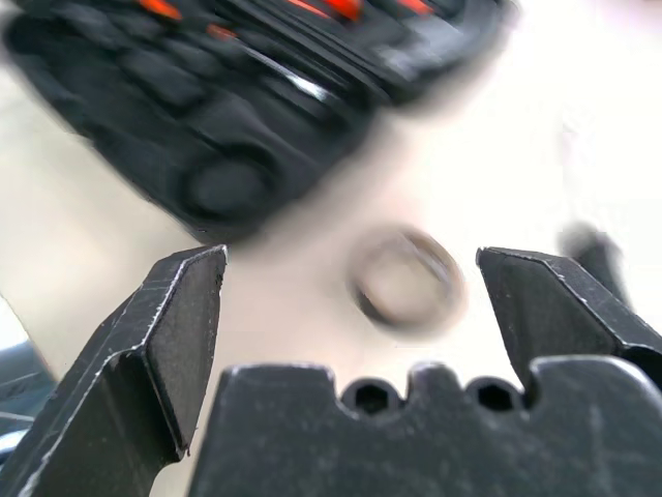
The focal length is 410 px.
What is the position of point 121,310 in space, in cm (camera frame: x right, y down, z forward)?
(-3.3, 1.0, 6.5)

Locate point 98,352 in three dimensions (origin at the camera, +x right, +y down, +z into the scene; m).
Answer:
(-0.032, 0.015, 0.057)

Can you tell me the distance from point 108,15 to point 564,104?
1.052 feet

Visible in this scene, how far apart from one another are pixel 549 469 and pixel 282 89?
25.4 centimetres

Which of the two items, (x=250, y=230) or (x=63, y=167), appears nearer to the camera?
(x=250, y=230)

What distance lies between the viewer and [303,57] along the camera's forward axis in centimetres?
26.6

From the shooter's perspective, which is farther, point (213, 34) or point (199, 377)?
point (213, 34)

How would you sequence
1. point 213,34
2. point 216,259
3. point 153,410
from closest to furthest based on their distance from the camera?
point 153,410
point 216,259
point 213,34

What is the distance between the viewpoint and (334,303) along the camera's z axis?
0.205 metres

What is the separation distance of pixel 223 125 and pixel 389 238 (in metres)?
0.113

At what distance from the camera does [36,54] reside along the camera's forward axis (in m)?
0.269

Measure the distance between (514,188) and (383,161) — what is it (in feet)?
0.259

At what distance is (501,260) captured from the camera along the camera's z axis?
0.093 metres

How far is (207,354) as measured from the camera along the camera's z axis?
0.282ft

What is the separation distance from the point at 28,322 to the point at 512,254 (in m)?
0.216

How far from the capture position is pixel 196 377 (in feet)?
0.254

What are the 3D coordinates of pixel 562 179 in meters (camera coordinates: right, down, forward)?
(0.141, -0.040, 0.247)

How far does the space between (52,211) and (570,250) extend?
285 millimetres

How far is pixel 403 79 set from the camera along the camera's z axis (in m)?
0.256

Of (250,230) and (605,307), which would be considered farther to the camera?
(250,230)

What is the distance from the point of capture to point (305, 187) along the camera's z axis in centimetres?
20.9

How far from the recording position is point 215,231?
19.5cm

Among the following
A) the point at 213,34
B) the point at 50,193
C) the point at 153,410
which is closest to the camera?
the point at 153,410
